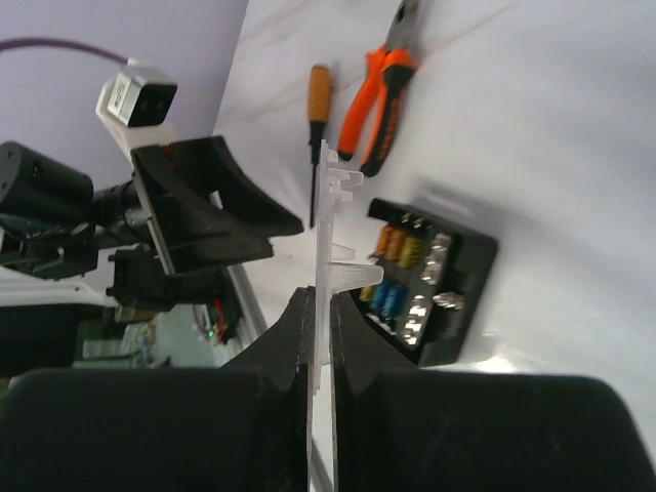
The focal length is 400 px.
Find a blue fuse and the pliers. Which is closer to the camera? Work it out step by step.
Blue fuse: at (395, 299), depth ≈ 25.4 cm
Pliers: at (391, 66), depth ≈ 29.7 cm
Compare the depths: 25.4 < 29.7
Closer to the camera: blue fuse
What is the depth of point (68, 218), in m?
0.327
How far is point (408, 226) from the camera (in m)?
0.264
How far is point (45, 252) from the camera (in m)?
0.367
